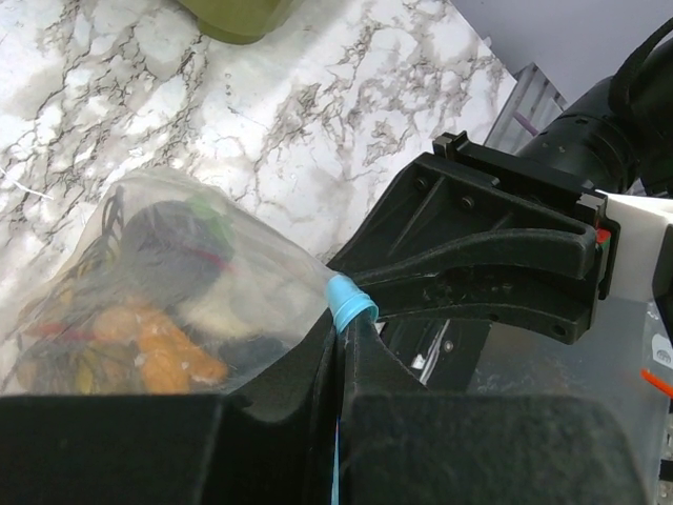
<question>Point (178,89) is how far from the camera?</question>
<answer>41.6 cm.</answer>
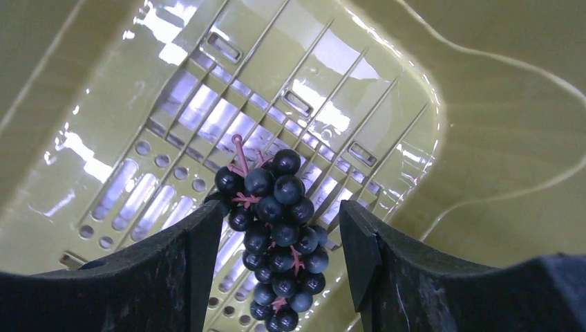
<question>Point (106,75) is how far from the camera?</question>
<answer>20.3 cm.</answer>
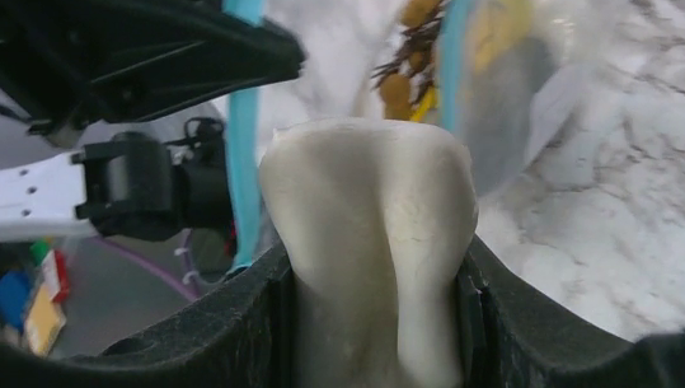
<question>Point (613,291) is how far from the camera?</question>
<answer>31.7 cm.</answer>
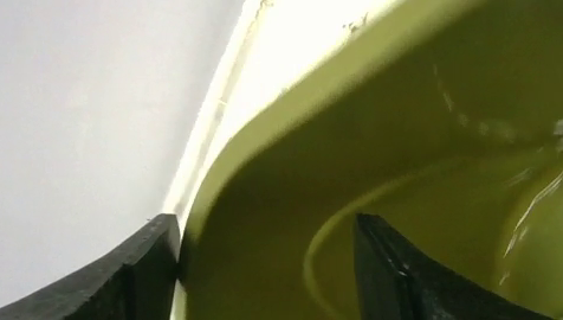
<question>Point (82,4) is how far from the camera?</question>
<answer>36.7 cm.</answer>
